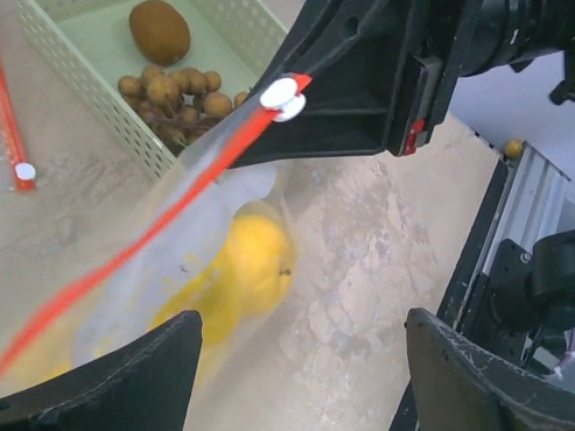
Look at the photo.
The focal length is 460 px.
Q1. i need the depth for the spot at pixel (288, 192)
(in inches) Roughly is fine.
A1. 20in from the camera.

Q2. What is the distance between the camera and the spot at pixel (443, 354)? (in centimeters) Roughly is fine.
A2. I'd estimate 10cm.

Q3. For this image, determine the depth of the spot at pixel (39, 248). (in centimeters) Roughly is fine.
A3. 41cm from the camera.

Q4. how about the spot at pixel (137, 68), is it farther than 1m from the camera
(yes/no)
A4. no

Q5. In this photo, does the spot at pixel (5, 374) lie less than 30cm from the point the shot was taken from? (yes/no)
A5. no

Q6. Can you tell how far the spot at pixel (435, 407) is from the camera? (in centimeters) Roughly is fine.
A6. About 11cm from the camera.

